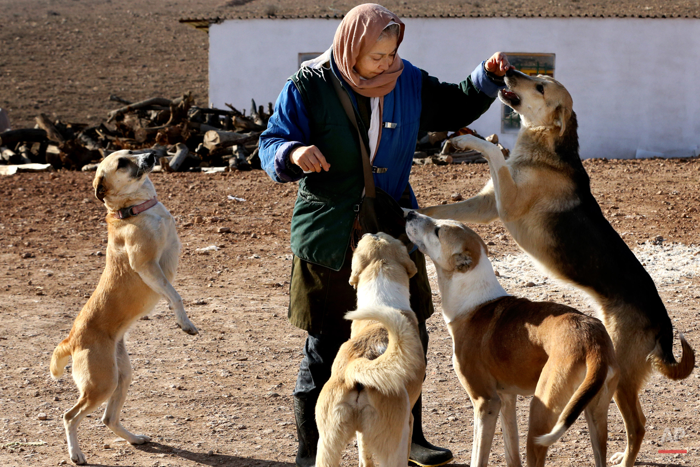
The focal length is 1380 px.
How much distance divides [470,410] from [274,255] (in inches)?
337

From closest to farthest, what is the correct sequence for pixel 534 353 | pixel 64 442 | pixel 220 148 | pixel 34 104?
pixel 534 353 < pixel 64 442 < pixel 220 148 < pixel 34 104

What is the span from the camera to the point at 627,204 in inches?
791

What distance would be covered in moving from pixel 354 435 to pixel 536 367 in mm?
936

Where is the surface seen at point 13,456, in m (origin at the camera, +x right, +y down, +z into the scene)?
(-1.94, 1.29, 7.96)

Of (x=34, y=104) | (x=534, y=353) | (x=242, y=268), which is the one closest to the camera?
(x=534, y=353)

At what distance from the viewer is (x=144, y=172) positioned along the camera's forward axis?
934 centimetres

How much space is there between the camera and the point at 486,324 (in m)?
7.05

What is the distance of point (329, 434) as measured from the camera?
6.09 meters

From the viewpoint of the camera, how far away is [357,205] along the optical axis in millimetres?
7086

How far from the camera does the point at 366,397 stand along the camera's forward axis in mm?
6066

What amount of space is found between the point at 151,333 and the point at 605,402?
21.8 feet

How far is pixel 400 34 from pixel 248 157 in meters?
20.8

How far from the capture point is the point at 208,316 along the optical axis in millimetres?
13273

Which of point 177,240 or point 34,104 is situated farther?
point 34,104

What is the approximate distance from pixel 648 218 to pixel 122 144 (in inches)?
531

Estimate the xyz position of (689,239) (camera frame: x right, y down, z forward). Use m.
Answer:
(4.22, 0.07, 17.12)

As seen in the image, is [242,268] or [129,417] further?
[242,268]

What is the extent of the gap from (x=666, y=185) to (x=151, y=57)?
199ft

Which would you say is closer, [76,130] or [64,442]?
[64,442]

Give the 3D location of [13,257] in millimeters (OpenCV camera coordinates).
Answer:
(-4303, 302, 17625)

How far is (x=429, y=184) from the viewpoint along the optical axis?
22531 mm

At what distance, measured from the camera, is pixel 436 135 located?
28203 mm
